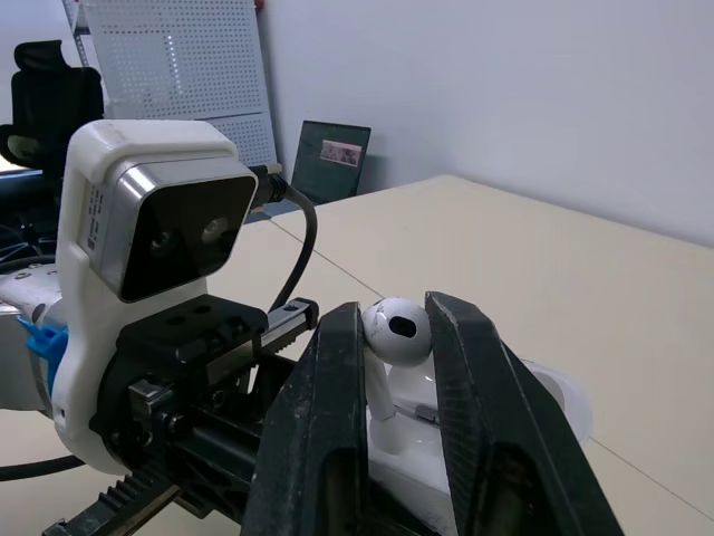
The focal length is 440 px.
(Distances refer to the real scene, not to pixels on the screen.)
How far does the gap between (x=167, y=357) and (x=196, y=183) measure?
49 millimetres

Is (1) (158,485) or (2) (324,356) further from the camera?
(1) (158,485)

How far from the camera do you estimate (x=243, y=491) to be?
10.1 centimetres

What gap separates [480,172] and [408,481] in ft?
2.655

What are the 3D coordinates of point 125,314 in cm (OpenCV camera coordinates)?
(-7.2, 1.4, 13.4)

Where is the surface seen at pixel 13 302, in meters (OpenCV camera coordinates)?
(-0.132, 0.012, 0.165)

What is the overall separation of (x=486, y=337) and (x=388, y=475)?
4.4cm

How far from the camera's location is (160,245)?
0.119 m

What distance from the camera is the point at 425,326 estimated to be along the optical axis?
0.300 ft

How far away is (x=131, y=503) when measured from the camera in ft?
0.363

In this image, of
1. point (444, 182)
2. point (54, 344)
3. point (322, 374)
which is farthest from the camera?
point (444, 182)

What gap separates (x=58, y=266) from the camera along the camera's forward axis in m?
0.125

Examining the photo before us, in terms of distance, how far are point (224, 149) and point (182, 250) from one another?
0.033 m

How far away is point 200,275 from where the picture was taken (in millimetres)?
144

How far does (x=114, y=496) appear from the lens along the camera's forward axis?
113 mm

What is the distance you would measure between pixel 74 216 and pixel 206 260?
39 millimetres

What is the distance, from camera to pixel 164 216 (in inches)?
4.41

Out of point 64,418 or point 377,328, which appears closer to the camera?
point 377,328

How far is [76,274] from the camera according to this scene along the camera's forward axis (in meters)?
0.121

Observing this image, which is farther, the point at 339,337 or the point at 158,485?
the point at 158,485

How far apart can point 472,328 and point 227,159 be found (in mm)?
90

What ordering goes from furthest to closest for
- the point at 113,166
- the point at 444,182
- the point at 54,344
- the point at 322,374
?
the point at 444,182
the point at 54,344
the point at 113,166
the point at 322,374

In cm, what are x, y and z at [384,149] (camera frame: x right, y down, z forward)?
(6.0, -28.5, 103.5)
